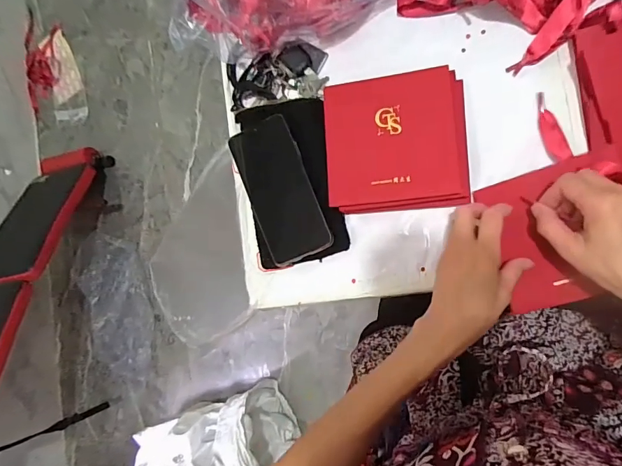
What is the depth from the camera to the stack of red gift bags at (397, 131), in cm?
43.1
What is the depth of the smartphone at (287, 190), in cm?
46.0
